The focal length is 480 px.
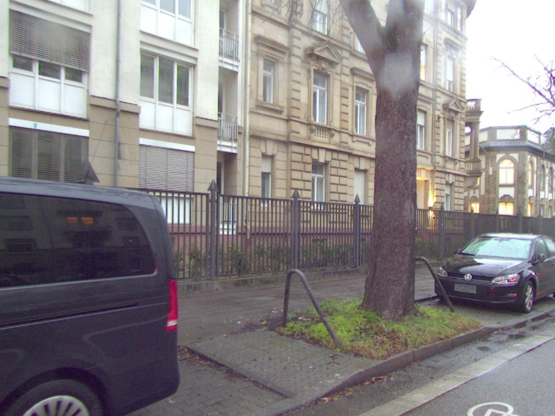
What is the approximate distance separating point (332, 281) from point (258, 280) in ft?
6.66

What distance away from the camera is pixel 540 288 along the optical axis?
9.38 m

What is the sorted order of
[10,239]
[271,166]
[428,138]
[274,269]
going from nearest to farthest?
1. [10,239]
2. [274,269]
3. [271,166]
4. [428,138]

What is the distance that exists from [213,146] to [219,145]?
367 millimetres

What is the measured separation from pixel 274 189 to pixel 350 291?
9860mm

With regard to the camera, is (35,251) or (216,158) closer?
(35,251)

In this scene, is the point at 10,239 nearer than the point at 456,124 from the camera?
Yes

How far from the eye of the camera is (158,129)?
15.7 meters

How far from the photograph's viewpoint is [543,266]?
9.67 m

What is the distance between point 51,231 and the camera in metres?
2.89

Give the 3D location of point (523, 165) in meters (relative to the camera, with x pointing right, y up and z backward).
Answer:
(20.22, 3.35, -39.91)

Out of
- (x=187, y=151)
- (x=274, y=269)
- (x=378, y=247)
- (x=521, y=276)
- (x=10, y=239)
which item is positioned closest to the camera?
(x=10, y=239)

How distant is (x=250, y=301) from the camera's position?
28.0 ft

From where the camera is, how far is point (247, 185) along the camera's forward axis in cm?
1849

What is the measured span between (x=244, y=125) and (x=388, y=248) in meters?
12.5

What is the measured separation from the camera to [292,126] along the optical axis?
65.7ft

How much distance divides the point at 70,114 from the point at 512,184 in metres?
36.7

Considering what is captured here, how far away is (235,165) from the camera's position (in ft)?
59.6

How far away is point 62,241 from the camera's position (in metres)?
2.99

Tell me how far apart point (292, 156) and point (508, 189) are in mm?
27495

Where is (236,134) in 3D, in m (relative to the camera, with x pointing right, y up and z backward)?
(-1.52, 2.66, -18.11)

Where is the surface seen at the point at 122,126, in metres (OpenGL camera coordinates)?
(-4.77, 2.41, -14.82)

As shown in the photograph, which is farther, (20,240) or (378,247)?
(378,247)
